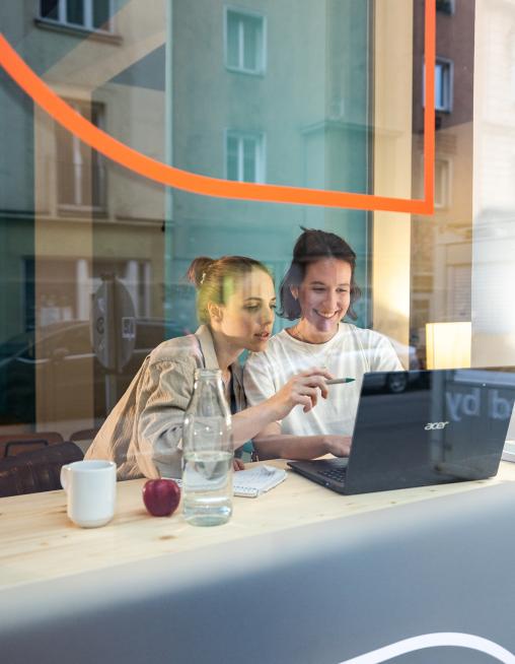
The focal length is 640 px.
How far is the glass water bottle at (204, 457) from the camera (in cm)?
136.9
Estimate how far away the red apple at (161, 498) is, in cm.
134.5
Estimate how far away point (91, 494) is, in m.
1.256
